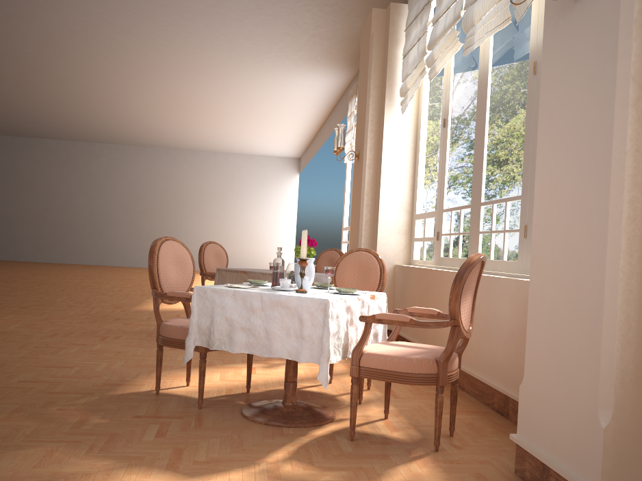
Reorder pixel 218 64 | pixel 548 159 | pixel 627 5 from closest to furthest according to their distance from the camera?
pixel 627 5 < pixel 548 159 < pixel 218 64

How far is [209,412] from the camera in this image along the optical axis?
3.23m

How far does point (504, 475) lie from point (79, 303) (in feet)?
22.7

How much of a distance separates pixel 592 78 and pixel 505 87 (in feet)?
6.70

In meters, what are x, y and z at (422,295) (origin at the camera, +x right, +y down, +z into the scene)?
(0.87, 0.47, 5.18)

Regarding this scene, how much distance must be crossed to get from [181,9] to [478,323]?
20.4ft

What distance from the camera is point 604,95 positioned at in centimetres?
210

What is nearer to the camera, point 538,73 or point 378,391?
point 538,73

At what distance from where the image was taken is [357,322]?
3095mm

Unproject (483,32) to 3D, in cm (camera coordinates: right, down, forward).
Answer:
(109, -139, 409)

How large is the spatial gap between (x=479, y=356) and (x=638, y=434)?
190cm

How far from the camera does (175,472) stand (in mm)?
2357

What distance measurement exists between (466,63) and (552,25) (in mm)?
2513

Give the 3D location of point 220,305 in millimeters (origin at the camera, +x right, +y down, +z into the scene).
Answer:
(-507, 327, 3043)

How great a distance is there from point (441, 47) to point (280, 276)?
2639 mm

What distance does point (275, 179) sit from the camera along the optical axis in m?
20.6

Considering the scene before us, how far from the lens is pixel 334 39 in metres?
8.93

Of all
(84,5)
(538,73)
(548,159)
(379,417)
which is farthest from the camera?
(84,5)

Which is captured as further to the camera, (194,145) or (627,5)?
(194,145)

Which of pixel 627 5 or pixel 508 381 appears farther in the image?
pixel 508 381

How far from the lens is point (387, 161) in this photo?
20.2 ft

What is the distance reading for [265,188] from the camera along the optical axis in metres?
20.6

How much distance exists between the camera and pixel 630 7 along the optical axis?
2.01 meters
